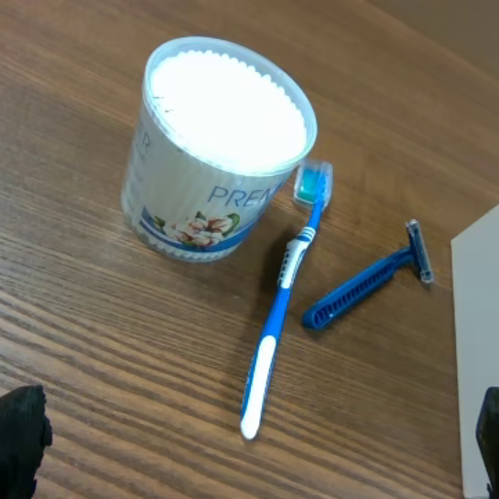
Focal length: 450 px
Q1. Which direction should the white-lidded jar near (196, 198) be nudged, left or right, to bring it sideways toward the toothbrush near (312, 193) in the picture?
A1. Right.

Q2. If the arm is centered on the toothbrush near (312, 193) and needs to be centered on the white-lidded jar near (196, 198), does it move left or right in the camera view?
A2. Left.

